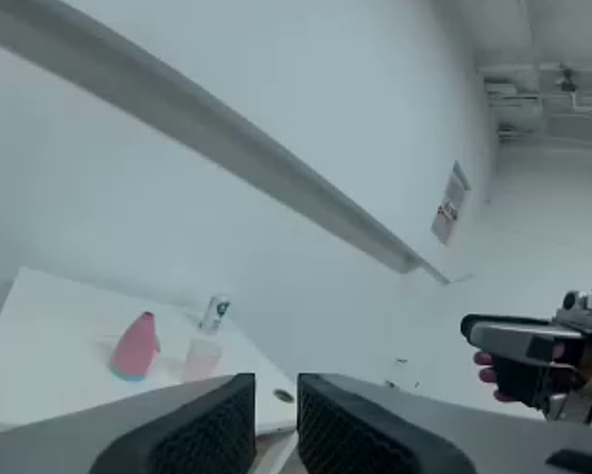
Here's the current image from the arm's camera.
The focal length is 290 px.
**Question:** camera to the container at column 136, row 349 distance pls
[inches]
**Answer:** 20.8 in

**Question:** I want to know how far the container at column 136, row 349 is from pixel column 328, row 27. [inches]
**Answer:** 50.7 in

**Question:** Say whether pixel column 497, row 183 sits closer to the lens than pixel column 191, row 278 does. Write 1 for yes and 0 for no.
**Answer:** 0

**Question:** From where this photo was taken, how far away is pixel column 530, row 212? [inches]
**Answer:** 88.8 in

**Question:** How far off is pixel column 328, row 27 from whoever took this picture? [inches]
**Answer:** 40.4 in

